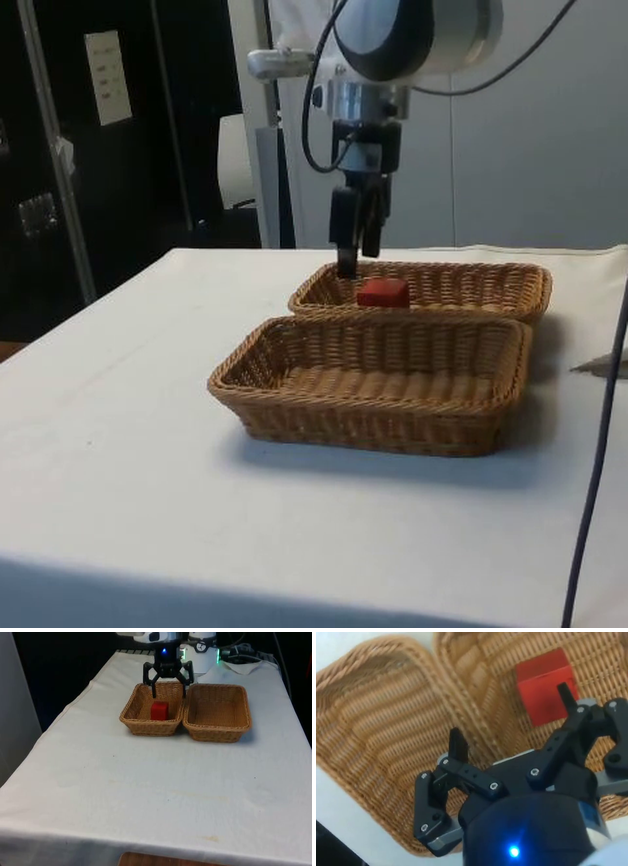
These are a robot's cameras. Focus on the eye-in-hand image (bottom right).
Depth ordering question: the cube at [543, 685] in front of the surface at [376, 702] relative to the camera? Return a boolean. true
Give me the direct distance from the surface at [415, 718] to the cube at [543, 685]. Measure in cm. approx. 17.0 cm
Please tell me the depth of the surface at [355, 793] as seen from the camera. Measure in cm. approx. 38.8 cm
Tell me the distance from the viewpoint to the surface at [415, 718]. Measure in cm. approx. 36.9 cm
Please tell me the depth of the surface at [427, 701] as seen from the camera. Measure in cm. approx. 35.4 cm
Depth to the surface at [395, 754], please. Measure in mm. approx. 407 mm
